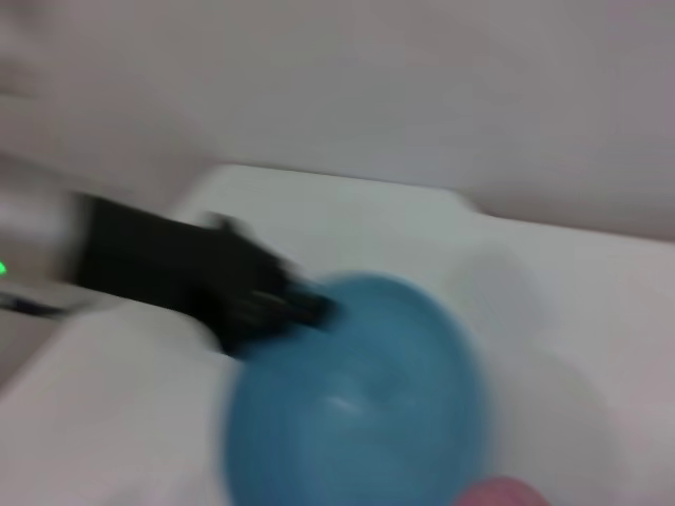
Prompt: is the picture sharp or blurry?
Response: quite blurry

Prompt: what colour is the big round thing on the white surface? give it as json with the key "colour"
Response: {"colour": "blue"}

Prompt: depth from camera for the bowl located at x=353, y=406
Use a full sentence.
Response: The distance between the camera and the bowl located at x=353, y=406 comes out to 41.1 cm.

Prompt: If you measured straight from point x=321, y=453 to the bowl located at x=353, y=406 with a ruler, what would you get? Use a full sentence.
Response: The segment joining point x=321, y=453 and the bowl located at x=353, y=406 has a length of 3.5 cm.

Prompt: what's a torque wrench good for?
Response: it lets you tighten a bolt or nut to a set torque so it's not too loose or too tight.

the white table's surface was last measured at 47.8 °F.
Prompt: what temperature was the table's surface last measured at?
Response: 47.8 °F

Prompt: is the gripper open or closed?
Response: it's too blurry to tell for sure whether the gripper is open or closed.

